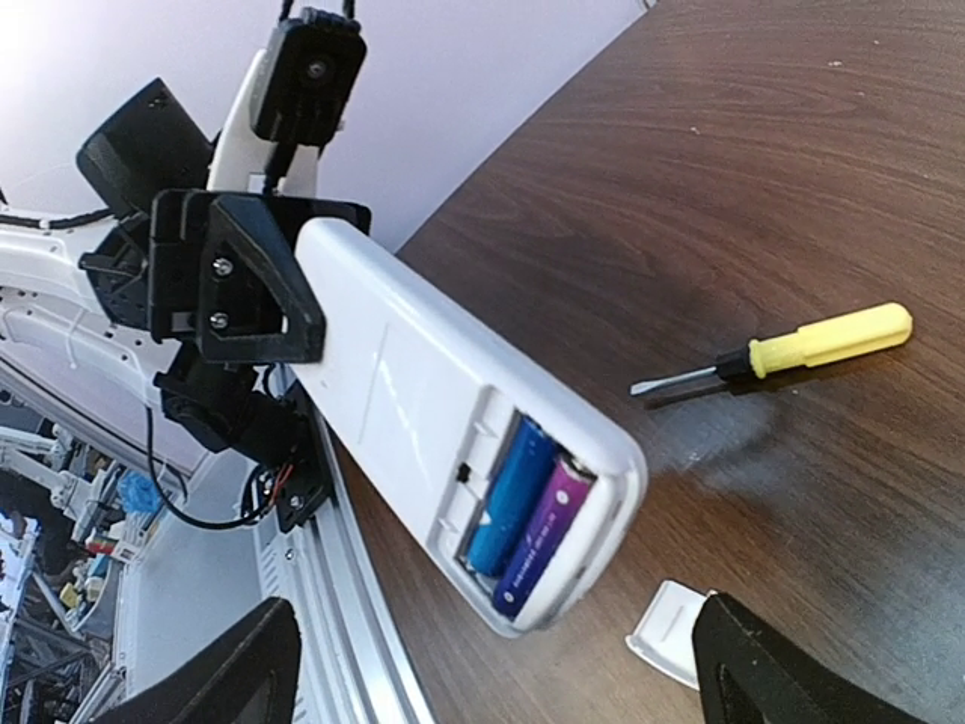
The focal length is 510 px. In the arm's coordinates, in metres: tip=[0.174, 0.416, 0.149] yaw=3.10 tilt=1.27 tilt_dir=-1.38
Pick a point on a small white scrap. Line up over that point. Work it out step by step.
Small white scrap: pixel (661, 640)
Where the gripper would land: (516, 638)
Gap right in the picture ≈ -0.016 m (as if seen from straight overhead; perspective puts the point's pixel right of the landing spot)
Gap up in the picture ≈ 0.020 m
Picture right, in the arm's axes = (cos(yaw), sin(yaw)) = (cos(3.10), sin(3.10)) = (-0.999, 0.042)
Picture up, in the arm's axes = (-sin(yaw), cos(yaw)) = (-0.042, -0.999)
Move = gap right × picture right + gap up × picture up = -0.016 × (-0.999, 0.042) + 0.020 × (-0.042, -0.999) = (0.015, -0.021) m
Goal = tip + move = (0.174, 0.416) + (0.015, -0.021) = (0.189, 0.395) m
Distance to move = √(0.015² + (-0.021)²) = 0.026 m
Lined up before the move (within 0.02 m)? 0.026 ≥ 0.02, so no
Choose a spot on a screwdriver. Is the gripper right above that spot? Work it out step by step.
Screwdriver: pixel (879, 328)
Where the gripper would land: (516, 638)
Gap right in the picture ≈ 0.125 m
Gap up in the picture ≈ 0.111 m
Picture right, in the arm's axes = (cos(yaw), sin(yaw)) = (cos(3.10), sin(3.10)) = (-0.999, 0.042)
Picture up, in the arm's axes = (-sin(yaw), cos(yaw)) = (-0.042, -0.999)
Move = gap right × picture right + gap up × picture up = 0.125 × (-0.999, 0.042) + 0.111 × (-0.042, -0.999) = (-0.130, -0.106) m
Goal = tip + move = (0.174, 0.416) + (-0.130, -0.106) = (0.044, 0.310) m
Distance to move = √((-0.130)² + (-0.106)²) = 0.168 m
Lined up (within 0.02 m)? 0.168 ≥ 0.02, so no
